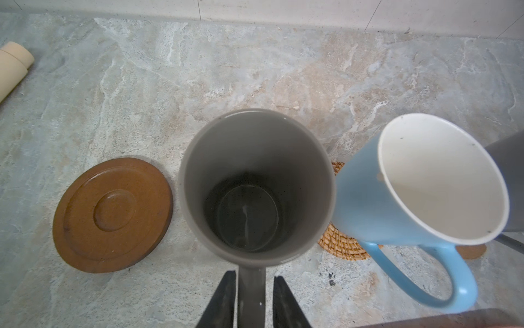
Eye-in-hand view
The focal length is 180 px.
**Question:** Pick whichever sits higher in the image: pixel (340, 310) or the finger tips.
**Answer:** The finger tips.

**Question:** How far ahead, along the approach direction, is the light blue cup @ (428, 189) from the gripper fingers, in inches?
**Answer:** About 2.7 inches.

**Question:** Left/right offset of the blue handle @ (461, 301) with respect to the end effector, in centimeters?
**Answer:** Right: 11.8 centimeters.

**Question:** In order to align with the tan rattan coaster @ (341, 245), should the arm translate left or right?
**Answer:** Right.

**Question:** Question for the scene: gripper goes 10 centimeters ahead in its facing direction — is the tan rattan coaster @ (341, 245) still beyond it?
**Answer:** No.

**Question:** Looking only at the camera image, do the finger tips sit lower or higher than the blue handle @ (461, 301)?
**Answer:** Higher.

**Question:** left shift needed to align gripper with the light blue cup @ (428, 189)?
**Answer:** No.

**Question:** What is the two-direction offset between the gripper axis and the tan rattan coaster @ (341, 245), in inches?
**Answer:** Right: 3.6 inches and down: 2.6 inches.

